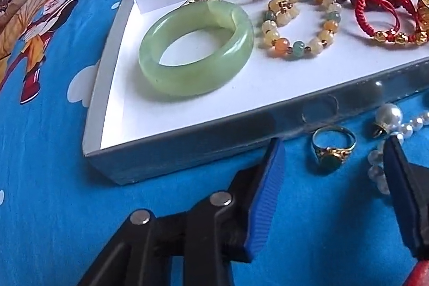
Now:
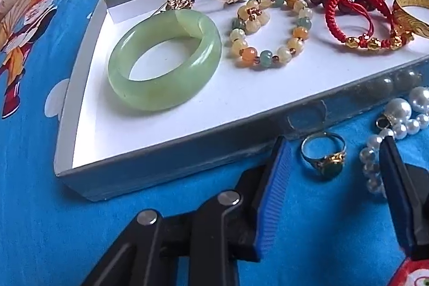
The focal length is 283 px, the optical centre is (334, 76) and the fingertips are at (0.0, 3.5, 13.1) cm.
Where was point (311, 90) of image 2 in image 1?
[340, 79]
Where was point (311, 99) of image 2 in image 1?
[340, 87]
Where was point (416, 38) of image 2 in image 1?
out of view
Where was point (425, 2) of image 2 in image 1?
out of view
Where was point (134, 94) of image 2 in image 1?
[167, 78]
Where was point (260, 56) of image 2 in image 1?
[293, 46]
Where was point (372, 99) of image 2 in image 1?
[399, 89]
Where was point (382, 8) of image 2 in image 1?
[407, 5]
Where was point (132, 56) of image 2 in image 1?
[163, 44]
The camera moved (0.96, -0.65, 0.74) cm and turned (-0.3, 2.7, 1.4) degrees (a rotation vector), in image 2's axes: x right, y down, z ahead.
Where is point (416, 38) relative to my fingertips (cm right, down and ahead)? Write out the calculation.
Same point in image 1: out of view, so can't triangulate
Estimated depth ≈ 19.1 cm
Right of the camera ≈ 5.7 cm
Down from the camera ≈ -2.7 cm
From the fingertips = (right, down, depth) − fingertips = (5.7, -2.7, 19.1) − (0.0, 3.5, 13.1) = (5.7, -6.2, 6.0) cm
Between the fingers? no
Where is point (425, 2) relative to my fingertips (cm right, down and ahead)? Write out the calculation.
Same point in image 1: out of view, so can't triangulate
Estimated depth ≈ 21.7 cm
Right of the camera ≈ 7.4 cm
Down from the camera ≈ -6.0 cm
From the fingertips = (right, down, depth) − fingertips = (7.4, -6.0, 21.7) − (0.0, 3.5, 13.1) = (7.4, -9.5, 8.6) cm
Between the fingers? no
